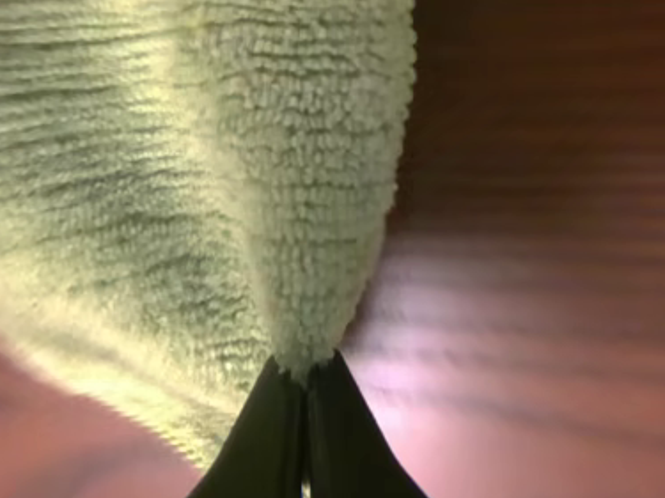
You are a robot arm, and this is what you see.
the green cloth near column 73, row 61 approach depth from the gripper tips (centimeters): 5.1
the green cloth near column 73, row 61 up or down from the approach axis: up
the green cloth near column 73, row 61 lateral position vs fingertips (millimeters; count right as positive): -48
